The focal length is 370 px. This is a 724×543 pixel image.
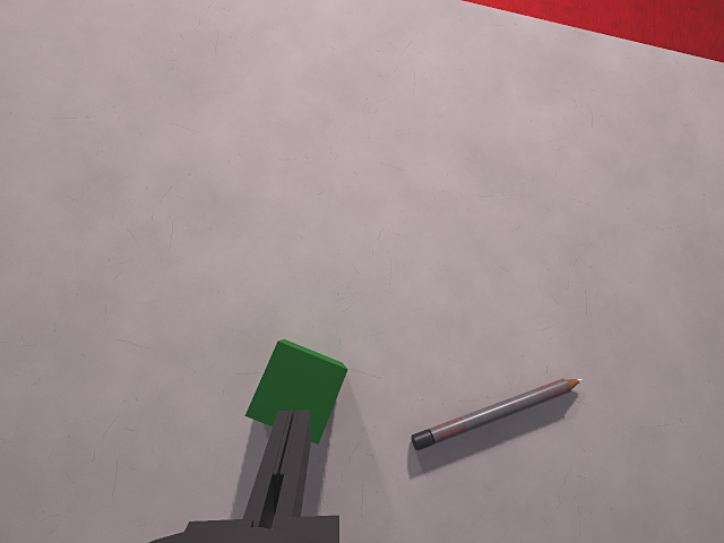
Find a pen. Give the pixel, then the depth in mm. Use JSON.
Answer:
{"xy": [492, 413], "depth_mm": 251}

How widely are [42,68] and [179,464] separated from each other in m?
0.29

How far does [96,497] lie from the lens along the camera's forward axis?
8.78 inches

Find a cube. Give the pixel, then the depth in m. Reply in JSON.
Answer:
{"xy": [298, 386], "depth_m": 0.206}

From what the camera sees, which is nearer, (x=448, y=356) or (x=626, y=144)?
(x=448, y=356)

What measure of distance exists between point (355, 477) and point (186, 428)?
115mm

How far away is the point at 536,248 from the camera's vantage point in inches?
11.22

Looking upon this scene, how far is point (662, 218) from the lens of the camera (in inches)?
11.93

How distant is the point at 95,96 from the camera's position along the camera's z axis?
0.26m

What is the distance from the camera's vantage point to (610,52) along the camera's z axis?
32.3 centimetres

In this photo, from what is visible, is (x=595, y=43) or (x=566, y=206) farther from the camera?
(x=595, y=43)

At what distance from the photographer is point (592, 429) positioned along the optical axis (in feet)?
0.88

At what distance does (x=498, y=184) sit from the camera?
0.949 feet

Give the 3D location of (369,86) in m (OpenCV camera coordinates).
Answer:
(0.006, -0.145, 0.288)

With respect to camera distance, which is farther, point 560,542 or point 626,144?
point 626,144

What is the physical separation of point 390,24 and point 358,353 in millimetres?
264

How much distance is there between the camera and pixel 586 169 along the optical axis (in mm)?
301

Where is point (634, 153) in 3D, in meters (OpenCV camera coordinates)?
(0.230, -0.100, 0.310)

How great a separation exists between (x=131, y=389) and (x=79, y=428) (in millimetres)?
36
